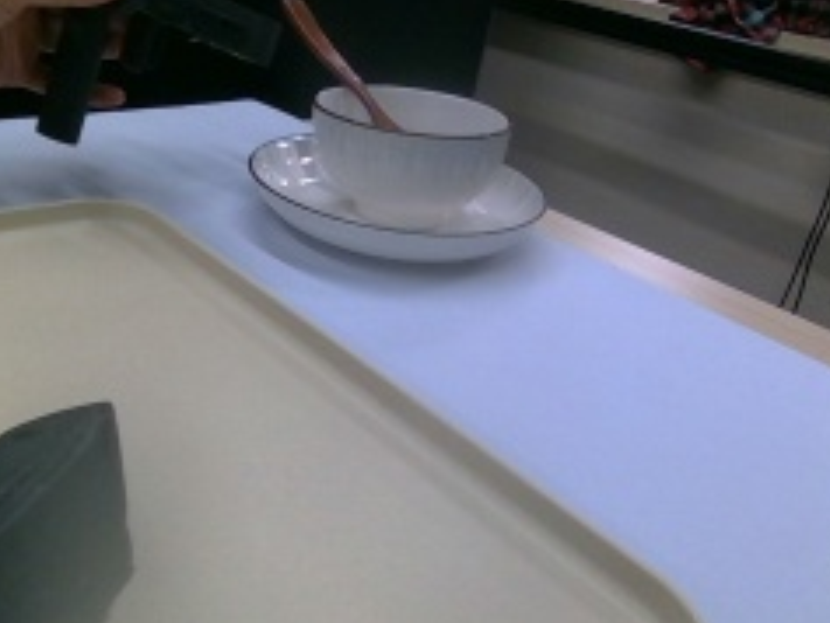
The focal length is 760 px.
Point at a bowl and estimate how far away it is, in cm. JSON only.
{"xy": [411, 176], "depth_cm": 40.8}
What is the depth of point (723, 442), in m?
0.320
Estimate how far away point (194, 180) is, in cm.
49.7
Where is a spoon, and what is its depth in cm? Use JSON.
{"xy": [299, 8], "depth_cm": 46.3}
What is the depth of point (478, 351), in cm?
35.6
